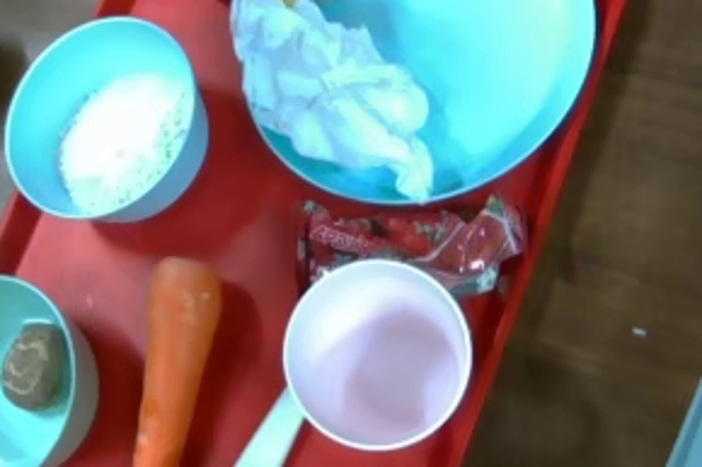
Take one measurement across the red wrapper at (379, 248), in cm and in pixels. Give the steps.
True size ~ 10.7 cm
Endpoints: (298, 251), (521, 245)
Apparent size = sqrt((521 - 298)**2 + (251 - 245)**2) = 223 px
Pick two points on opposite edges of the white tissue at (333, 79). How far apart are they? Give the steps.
True size ~ 6.8 cm
Endpoints: (296, 146), (361, 30)
Apparent size = sqrt((361 - 296)**2 + (146 - 30)**2) = 133 px
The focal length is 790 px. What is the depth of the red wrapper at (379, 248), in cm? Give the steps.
Depth = focal length * true size / apparent size = 790 * 10.7 / 223 = 37.9 cm
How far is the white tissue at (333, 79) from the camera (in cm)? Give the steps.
Depth = focal length * true size / apparent size = 790 * 6.8 / 133 = 40.4 cm
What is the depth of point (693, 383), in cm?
35.4
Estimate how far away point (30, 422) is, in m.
0.45
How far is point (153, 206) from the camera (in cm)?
43.4
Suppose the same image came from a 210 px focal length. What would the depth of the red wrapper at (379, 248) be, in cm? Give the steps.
Depth = focal length * true size / apparent size = 210 * 10.7 / 223 = 10.1 cm
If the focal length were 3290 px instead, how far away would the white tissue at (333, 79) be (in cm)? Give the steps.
Depth = focal length * true size / apparent size = 3290 * 6.8 / 133 = 168.2 cm
